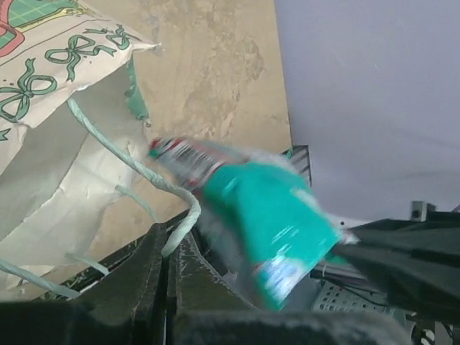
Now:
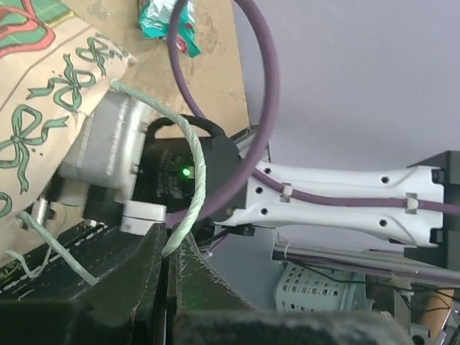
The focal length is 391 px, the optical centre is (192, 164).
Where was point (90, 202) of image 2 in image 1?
moved
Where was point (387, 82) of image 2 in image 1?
[432, 110]
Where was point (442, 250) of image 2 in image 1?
moved
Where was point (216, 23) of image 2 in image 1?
[262, 50]
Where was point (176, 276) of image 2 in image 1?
on the gripper
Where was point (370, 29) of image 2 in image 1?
[416, 58]
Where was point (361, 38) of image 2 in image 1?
[407, 66]
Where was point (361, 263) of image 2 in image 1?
hidden
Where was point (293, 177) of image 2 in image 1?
moved
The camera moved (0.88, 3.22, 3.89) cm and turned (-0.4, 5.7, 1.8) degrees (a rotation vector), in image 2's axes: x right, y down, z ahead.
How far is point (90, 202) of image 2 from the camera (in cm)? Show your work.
Match in image 1: it moved, so can't triangulate
Estimated depth ≈ 18.3 cm
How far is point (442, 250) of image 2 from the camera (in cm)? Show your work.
Match in image 1: it moved, so can't triangulate
Estimated depth ≈ 29.0 cm
